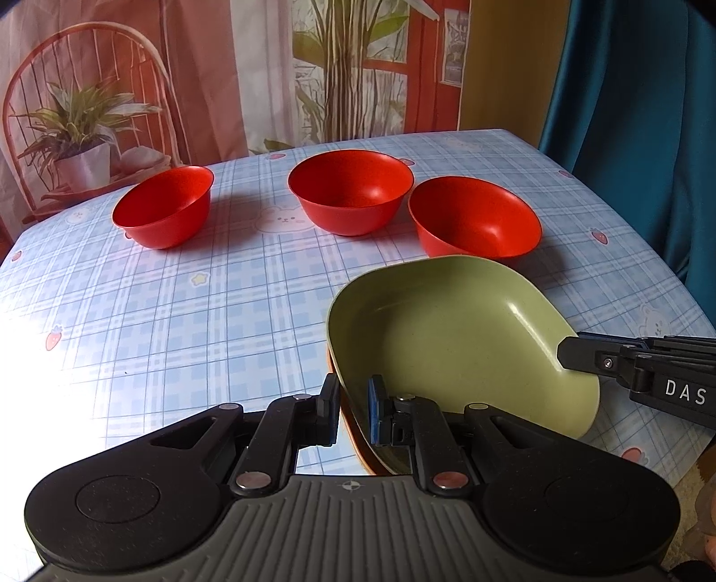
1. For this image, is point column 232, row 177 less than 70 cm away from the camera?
Yes.
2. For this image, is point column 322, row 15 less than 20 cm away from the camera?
No.
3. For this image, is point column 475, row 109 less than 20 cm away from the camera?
No.
